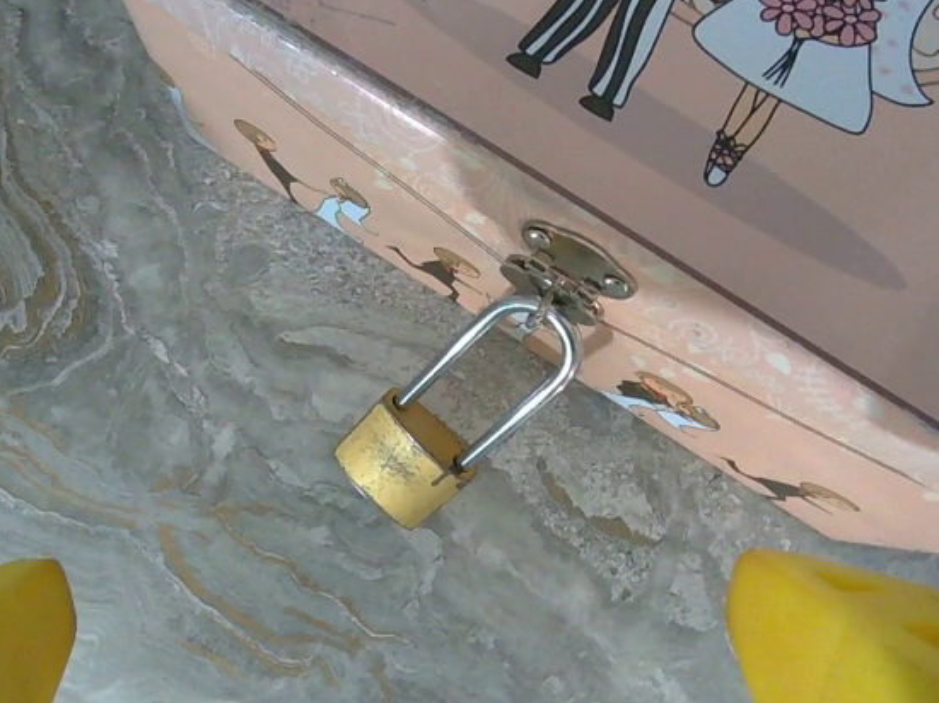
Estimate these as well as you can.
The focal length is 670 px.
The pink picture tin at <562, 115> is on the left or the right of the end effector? Right.
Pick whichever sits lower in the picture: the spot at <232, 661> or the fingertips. The spot at <232, 661>.
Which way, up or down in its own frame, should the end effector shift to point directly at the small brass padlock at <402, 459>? Down.
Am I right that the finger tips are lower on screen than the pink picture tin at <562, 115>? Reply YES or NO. YES.
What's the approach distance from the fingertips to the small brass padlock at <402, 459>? 0.066 m.
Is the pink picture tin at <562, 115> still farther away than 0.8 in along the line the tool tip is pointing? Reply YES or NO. YES.
